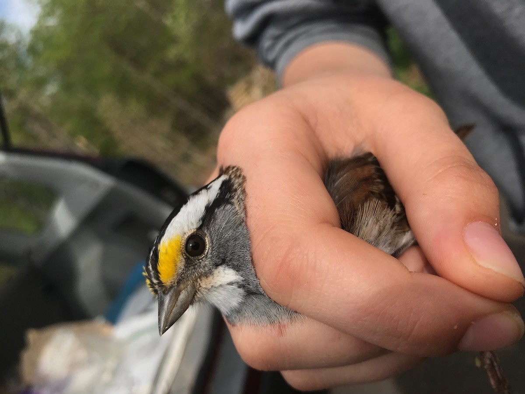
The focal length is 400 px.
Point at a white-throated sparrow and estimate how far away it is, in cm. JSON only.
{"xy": [226, 251], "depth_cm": 11.8}
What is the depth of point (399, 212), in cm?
11.3
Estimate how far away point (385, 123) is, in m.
0.105
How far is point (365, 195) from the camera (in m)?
0.115
